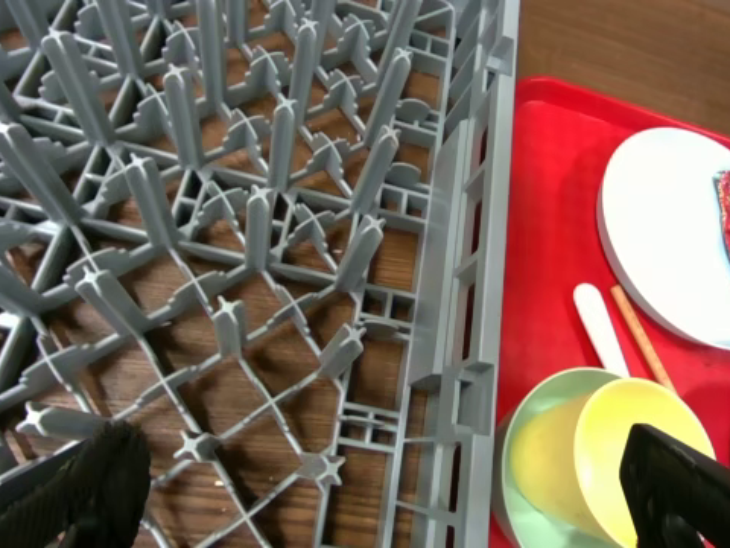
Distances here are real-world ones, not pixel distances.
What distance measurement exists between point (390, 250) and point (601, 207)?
0.525 ft

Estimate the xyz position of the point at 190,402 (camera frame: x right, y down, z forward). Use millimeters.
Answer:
(-92, 68, 266)

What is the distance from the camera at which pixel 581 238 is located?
0.358 m

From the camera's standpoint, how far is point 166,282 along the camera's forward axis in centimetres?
28.4

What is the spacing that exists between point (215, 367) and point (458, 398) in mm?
135

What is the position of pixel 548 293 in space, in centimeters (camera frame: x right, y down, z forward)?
(12.7, 1.3, 33.6)

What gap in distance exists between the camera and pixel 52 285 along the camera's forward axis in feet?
0.858

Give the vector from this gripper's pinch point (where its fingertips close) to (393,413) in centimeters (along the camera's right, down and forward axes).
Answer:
(1.2, 4.3, 17.7)

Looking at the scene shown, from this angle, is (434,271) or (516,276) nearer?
(434,271)

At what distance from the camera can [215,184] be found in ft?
0.926

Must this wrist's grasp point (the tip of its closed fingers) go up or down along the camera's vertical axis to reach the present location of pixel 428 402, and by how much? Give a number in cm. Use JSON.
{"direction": "down", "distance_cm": 3.8}

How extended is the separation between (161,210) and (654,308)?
315 millimetres

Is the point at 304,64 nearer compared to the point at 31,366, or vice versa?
the point at 31,366

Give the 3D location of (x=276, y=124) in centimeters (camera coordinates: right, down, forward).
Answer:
(-4.3, -7.3, 24.2)

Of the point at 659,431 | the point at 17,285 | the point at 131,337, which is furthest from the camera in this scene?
the point at 131,337

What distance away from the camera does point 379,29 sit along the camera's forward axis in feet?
1.210

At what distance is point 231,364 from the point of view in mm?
276

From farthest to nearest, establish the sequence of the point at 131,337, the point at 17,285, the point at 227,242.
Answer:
the point at 227,242
the point at 131,337
the point at 17,285

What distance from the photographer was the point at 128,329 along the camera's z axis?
247mm

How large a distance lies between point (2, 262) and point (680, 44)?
582mm

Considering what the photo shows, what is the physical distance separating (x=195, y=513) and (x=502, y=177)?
0.227m

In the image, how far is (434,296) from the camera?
269 mm

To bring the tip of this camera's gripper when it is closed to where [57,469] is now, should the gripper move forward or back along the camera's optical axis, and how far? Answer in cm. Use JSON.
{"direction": "back", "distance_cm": 2.1}

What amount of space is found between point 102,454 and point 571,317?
1.023 ft

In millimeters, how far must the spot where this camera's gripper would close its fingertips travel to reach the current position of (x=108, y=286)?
152

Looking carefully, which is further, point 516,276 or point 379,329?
point 516,276

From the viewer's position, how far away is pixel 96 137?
28.2cm
